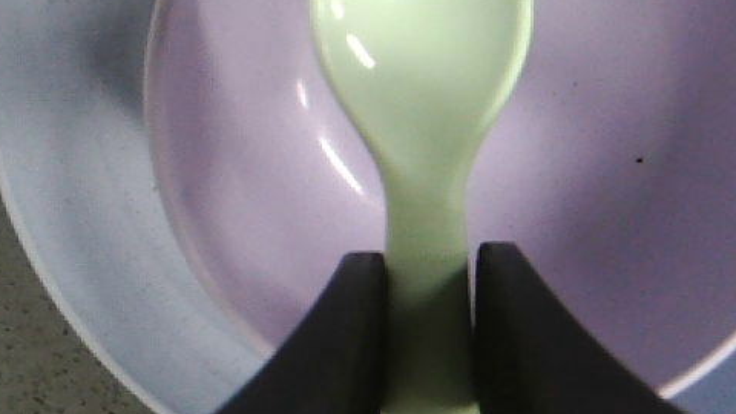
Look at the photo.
Report the distance the spoon located at column 420, row 48 lies ahead of the fingertips along the gripper's heading. A rough figure will do. Say it as you would aloud.
=> two centimetres
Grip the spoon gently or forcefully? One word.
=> Gently
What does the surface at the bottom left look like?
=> It is grayish-brown with dark speckles.
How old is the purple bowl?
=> Can't tell from the photo.
What's the sideways correction so the jaws line up with the bowl located at column 689, row 124? A rough figure will do. Say it as you would aloud.
=> six centimetres right
